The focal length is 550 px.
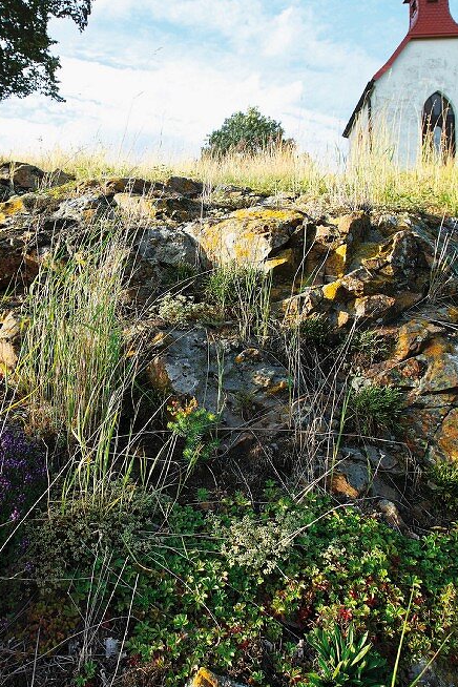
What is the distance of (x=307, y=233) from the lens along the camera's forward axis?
4.37m

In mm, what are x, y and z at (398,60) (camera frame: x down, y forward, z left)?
(-12447, 23478, -7374)

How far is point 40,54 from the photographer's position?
14.5m

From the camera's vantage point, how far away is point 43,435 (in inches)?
119

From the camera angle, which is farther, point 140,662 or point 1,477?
point 1,477

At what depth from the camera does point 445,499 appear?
303 centimetres

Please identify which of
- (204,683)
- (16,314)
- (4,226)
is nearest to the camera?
(204,683)

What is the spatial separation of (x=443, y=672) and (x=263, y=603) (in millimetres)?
695

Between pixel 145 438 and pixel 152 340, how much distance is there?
0.67 m

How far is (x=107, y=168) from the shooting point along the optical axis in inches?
244

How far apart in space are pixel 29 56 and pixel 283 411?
15261 mm

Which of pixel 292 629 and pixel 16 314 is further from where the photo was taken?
pixel 16 314

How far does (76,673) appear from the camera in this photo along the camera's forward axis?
81.7 inches

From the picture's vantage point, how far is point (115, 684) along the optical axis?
6.78ft

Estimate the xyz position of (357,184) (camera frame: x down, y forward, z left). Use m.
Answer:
(-1.65, 5.57, -1.30)

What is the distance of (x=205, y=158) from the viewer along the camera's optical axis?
27.0 ft

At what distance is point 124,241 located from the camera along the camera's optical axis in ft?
12.9

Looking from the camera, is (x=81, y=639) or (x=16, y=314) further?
(x=16, y=314)

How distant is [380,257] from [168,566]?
9.12 ft

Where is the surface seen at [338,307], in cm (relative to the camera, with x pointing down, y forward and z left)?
(-28, 396, -77)

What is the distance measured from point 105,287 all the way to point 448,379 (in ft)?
7.16

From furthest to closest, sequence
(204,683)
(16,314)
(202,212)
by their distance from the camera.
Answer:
(202,212), (16,314), (204,683)

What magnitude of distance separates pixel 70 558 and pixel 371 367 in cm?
215
